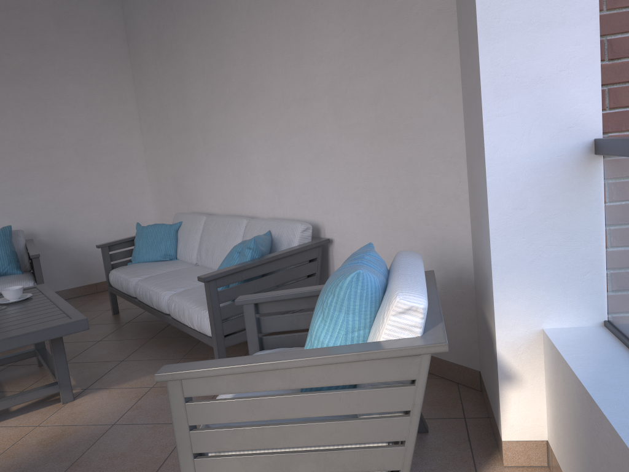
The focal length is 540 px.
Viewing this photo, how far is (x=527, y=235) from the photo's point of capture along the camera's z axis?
5.78 feet

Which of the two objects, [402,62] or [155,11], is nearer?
[402,62]

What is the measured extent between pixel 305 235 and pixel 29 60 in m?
3.54

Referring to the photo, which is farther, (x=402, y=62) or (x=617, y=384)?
(x=402, y=62)

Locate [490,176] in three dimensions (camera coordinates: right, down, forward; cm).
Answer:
(57, -19, 175)

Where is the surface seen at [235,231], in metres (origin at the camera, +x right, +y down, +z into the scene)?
(-0.54, -0.03, 3.73)

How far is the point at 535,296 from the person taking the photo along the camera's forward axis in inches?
70.4

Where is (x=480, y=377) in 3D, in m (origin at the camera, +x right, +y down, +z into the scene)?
(0.75, 0.64, 2.47)

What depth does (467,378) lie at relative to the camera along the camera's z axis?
8.31ft

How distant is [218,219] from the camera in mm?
3992

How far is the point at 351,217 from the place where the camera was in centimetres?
303

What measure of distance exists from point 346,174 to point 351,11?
0.83 metres

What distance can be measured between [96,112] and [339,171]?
3.37m

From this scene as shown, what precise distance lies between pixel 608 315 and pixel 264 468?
1.17 meters

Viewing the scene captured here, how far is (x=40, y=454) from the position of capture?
2.35m

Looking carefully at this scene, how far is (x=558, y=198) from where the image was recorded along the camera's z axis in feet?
5.67

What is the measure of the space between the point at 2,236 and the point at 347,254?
10.4 feet

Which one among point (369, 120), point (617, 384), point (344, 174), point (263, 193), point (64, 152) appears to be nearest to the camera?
point (617, 384)

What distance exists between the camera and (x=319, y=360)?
1428 mm

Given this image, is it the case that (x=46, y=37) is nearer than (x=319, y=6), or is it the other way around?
(x=319, y=6)

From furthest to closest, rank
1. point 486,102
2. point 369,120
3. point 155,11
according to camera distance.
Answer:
point 155,11 → point 369,120 → point 486,102

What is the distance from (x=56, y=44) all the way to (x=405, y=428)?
201 inches

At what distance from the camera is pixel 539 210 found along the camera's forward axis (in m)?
1.74
